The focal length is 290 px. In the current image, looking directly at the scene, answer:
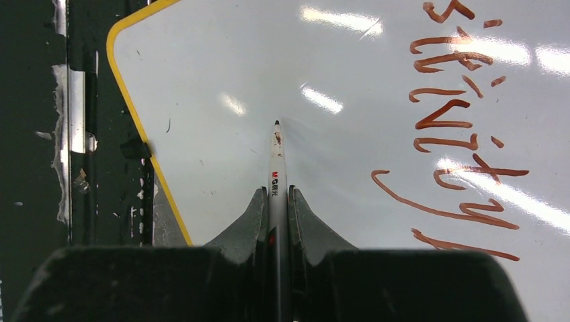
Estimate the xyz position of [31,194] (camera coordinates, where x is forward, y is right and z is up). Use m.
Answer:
(0.246, -0.215, -0.028)

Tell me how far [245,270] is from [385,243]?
0.566 feet

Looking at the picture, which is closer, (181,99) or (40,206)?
(181,99)

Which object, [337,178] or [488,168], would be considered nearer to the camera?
[488,168]

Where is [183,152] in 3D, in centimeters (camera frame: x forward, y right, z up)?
(23.0, -7.9, 0.7)

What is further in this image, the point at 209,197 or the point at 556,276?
the point at 209,197

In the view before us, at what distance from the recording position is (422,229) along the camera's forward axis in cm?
18.1

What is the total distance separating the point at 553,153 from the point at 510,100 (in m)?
0.034

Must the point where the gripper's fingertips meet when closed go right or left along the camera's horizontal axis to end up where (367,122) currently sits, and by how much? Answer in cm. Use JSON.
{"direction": "right", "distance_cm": 5.0}

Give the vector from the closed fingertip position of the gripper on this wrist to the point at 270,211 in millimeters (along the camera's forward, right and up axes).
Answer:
(-41, -3, -2)

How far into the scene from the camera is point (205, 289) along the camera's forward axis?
3.2cm

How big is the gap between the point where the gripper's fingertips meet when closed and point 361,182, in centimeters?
6.2

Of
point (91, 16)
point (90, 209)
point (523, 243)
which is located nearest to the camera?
point (523, 243)

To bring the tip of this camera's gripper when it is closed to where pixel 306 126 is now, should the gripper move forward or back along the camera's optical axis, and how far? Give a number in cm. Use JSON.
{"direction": "forward", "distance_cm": 3.4}

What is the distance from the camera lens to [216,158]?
8.65 inches

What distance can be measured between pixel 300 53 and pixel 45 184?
0.243 metres

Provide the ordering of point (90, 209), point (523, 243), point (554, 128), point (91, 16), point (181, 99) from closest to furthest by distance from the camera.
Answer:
point (554, 128), point (523, 243), point (181, 99), point (91, 16), point (90, 209)

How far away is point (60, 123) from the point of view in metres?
0.241

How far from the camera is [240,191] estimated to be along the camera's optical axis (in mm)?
223

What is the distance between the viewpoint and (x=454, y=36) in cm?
13.8

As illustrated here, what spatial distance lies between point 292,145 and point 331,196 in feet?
0.142

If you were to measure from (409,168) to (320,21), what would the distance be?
3.82 inches

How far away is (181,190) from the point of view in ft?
0.810

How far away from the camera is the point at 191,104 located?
0.210 m

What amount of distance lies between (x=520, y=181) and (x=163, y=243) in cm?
29.0

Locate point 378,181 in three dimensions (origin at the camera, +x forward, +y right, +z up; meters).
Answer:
(0.180, 0.059, -0.012)

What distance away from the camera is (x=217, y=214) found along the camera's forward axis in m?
0.241
